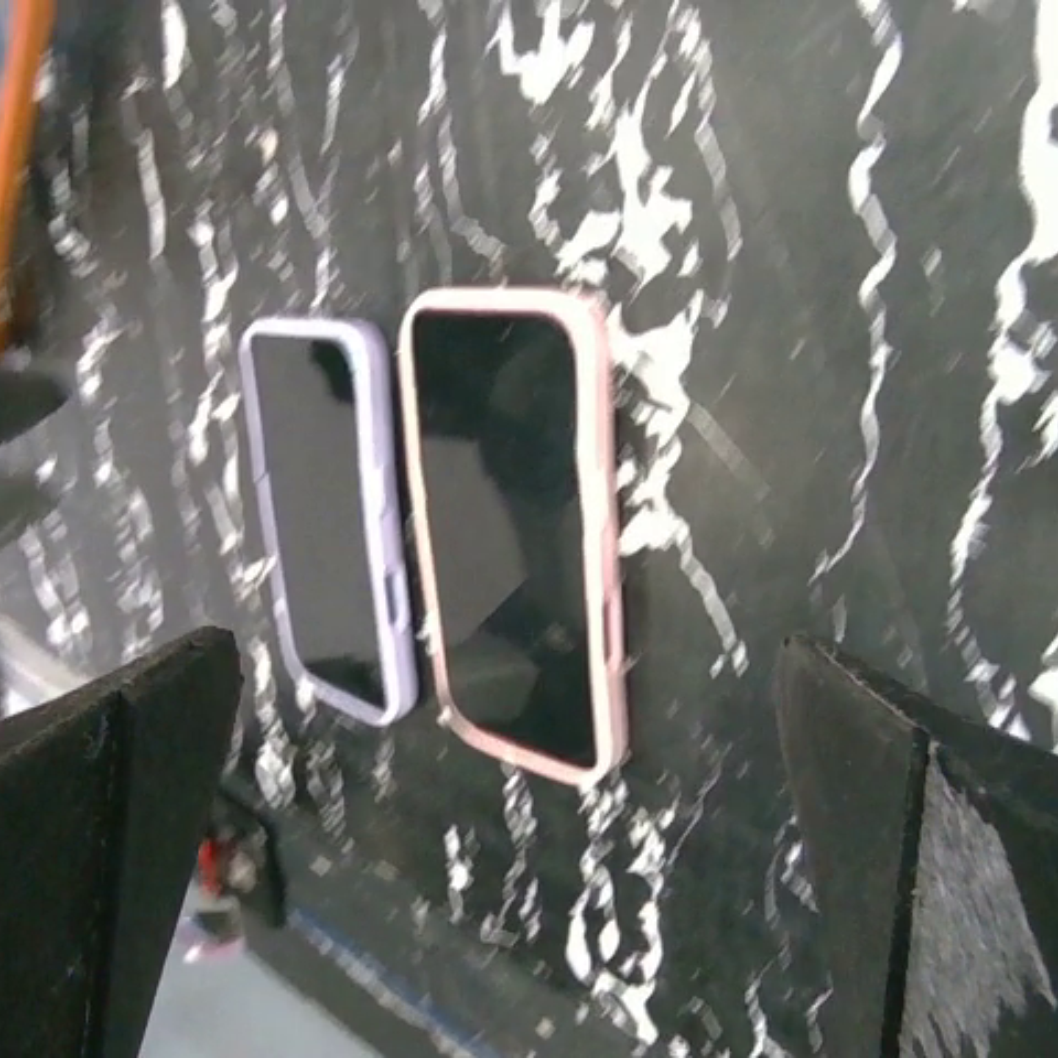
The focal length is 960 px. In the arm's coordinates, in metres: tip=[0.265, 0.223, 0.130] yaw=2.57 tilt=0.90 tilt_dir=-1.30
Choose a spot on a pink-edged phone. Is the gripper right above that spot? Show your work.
Pink-edged phone: pixel (501, 353)
Going straight down, the gripper lands at: (841, 498)
Error right in the picture: about -0.101 m
Error up in the picture: about 0.027 m
Picture right, in the arm's axes = (cos(yaw), sin(yaw)) = (cos(2.57), sin(2.57)) = (-0.841, 0.541)
Picture up, in the arm's axes = (-sin(yaw), cos(yaw)) = (-0.541, -0.841)
Move = error right * picture right + error up * picture up = -0.101 * (-0.841, 0.541) + 0.027 * (-0.541, -0.841) = (0.070, -0.077) m
New position = tip + move = (0.265, 0.223) + (0.070, -0.077) = (0.335, 0.146) m
Distance to move = sqrt(0.070^2 + (-0.077)^2) = 0.104 m
Lined up (within 0.02 m)? 0.104 >= 0.02, so no
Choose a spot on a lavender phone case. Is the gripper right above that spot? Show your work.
Lavender phone case: pixel (353, 336)
Going straight down, the gripper lands at: (841, 498)
Error right in the picture: about -0.172 m
Error up in the picture: about 0.026 m
Picture right, in the arm's axes = (cos(yaw), sin(yaw)) = (cos(2.57), sin(2.57)) = (-0.841, 0.541)
Picture up, in the arm's axes = (-sin(yaw), cos(yaw)) = (-0.541, -0.841)
Move = error right * picture right + error up * picture up = -0.172 * (-0.841, 0.541) + 0.026 * (-0.541, -0.841) = (0.131, -0.115) m
New position = tip + move = (0.265, 0.223) + (0.131, -0.115) = (0.396, 0.108) m
Distance to move = sqrt(0.131^2 + (-0.115)^2) = 0.174 m
Lined up (within 0.02 m)? 0.174 >= 0.02, so no
